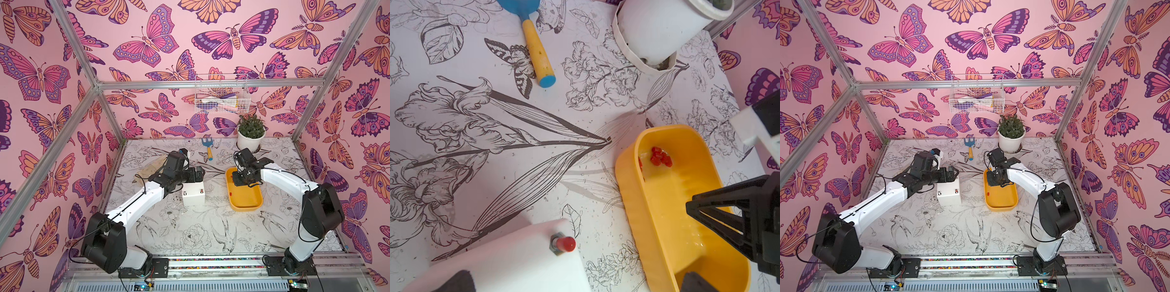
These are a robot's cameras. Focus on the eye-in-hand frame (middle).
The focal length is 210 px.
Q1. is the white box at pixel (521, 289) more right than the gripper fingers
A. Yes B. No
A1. B. No

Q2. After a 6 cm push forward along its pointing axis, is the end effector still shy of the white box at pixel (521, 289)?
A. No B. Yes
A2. A. No

